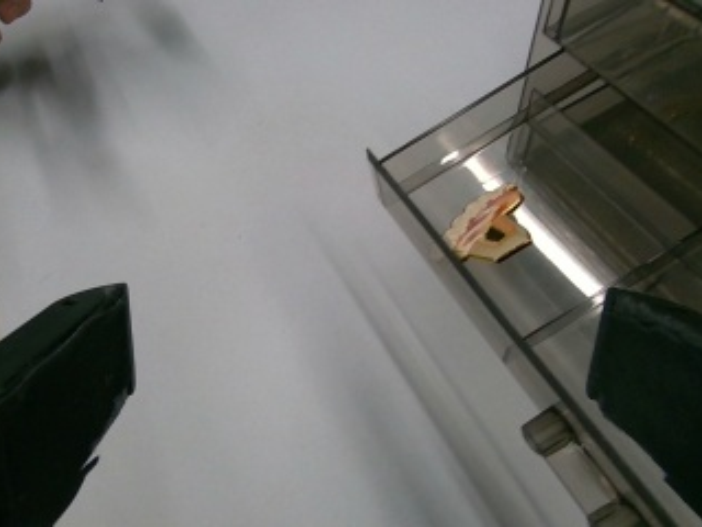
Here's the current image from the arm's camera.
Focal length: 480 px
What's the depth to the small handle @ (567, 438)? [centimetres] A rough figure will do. Approximately 13 centimetres.
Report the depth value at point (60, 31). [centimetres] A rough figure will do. Looks like 35 centimetres.
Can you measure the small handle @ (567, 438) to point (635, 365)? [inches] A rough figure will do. Roughly 2 inches.
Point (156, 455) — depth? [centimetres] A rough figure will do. It's 19 centimetres away.
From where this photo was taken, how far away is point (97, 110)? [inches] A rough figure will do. Roughly 12 inches from the viewpoint.
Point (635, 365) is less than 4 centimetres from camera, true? No.
